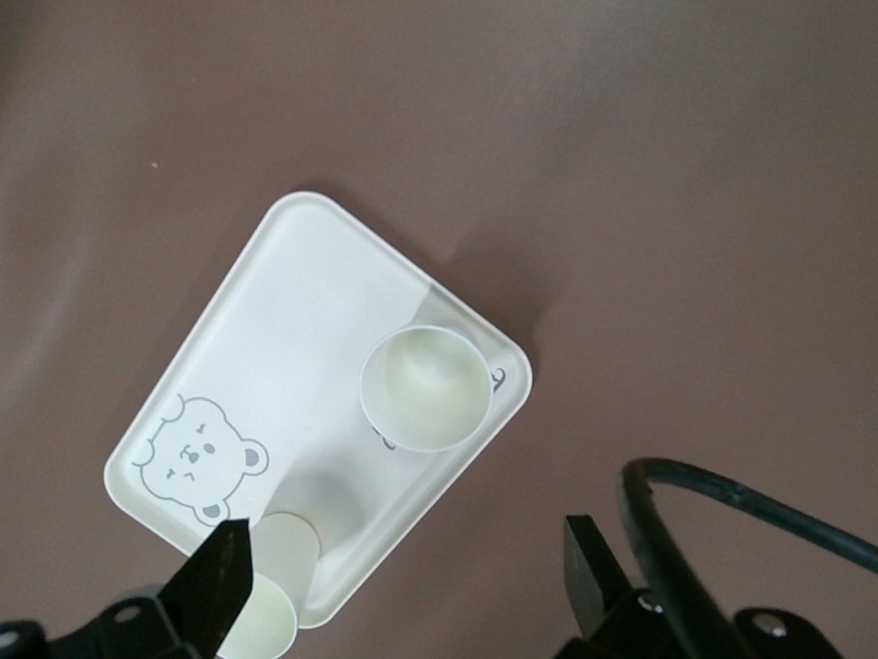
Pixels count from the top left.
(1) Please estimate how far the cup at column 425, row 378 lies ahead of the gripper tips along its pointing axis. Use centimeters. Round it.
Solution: Close to 23 cm.
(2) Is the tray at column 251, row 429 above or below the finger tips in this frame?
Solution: The tray at column 251, row 429 appears above the finger tips in the frame.
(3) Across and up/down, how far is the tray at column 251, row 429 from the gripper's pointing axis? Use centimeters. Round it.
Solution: Go 14 cm to the left and 4 cm down.
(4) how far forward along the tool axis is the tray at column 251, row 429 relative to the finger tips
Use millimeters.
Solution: The tray at column 251, row 429 is 247 mm ahead.
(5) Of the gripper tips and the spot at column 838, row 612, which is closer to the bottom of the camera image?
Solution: The spot at column 838, row 612 is closer to the bottom edge than the gripper tips.
